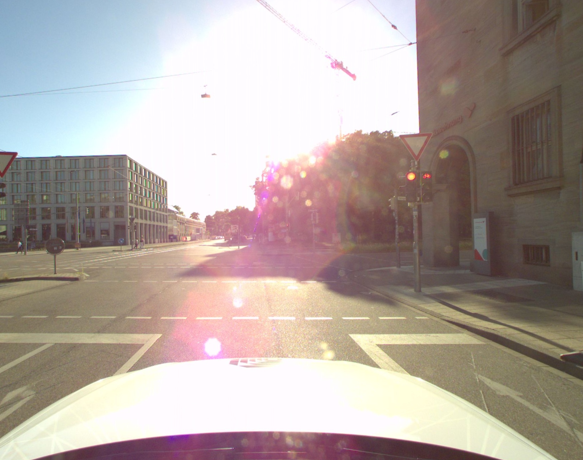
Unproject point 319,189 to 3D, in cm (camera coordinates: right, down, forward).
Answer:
(339, -530, 4376)

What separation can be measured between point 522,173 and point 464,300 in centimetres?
468

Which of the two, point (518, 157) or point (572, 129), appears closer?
point (572, 129)

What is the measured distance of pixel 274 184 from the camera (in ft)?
186

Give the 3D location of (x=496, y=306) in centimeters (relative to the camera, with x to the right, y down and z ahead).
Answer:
(395, 150, 692)

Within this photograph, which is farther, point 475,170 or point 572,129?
point 475,170

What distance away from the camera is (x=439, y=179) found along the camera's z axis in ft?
47.4

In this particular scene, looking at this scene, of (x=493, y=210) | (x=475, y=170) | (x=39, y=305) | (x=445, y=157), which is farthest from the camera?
(x=445, y=157)

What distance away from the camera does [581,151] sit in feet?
27.1

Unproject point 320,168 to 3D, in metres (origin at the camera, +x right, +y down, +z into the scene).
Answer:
(3.50, -8.02, 43.81)

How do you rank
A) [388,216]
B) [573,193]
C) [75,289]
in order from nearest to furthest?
[573,193] → [75,289] → [388,216]

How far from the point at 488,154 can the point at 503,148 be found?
0.61 meters

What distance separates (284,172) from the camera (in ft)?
182

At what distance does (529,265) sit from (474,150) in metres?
4.16

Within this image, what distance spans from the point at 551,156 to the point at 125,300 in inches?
438

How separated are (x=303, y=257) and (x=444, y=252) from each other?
32.2 feet

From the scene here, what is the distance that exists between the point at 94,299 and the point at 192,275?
5358 millimetres

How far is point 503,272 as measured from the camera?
10609 millimetres

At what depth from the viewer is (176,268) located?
604 inches

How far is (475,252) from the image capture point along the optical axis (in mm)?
11361

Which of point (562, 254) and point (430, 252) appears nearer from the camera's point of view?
point (562, 254)

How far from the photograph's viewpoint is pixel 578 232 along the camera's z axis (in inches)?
315

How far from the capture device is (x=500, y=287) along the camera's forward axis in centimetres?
890
